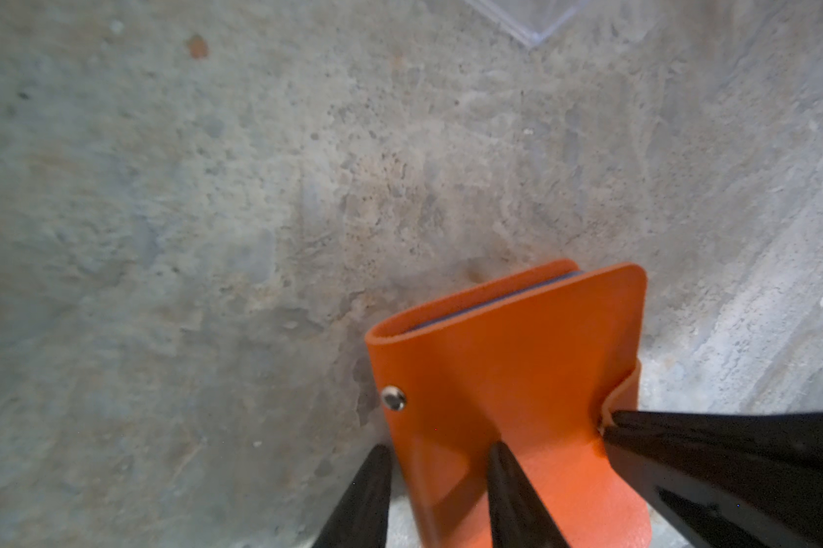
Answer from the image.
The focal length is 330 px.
The rivet at [394, 398]: offset from the fingertips, in the hand frame (mm)? 10mm to the left, 26mm up and 2mm back in the hand's frame.
